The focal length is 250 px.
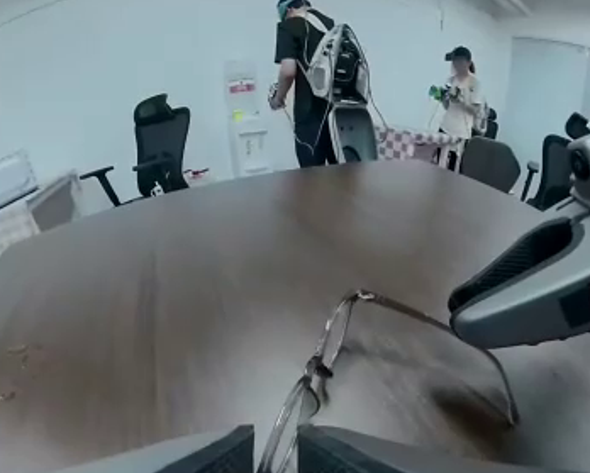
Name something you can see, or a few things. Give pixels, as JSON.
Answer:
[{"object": "glasses", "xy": [322, 370]}]

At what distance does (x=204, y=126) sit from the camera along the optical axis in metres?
2.097

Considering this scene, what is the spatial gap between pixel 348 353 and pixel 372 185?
43.1 cm

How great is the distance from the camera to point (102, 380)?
0.148 meters

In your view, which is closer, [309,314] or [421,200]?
[309,314]

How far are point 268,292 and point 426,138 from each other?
7.057ft

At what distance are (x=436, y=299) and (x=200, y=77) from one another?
235.9 cm

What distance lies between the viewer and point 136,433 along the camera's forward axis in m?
0.115

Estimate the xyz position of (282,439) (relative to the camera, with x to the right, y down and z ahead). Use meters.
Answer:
(-0.006, 0.120, 0.121)

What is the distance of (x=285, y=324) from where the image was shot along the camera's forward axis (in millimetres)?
205

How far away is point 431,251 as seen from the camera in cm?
31.3

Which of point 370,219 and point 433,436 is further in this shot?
point 370,219

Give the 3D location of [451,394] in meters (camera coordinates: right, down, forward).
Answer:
(0.115, 0.105, 0.145)

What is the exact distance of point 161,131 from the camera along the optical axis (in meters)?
1.556

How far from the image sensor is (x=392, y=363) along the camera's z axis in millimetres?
170

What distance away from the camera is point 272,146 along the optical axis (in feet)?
7.142

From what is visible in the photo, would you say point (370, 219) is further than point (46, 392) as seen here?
Yes

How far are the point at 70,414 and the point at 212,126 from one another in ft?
7.684
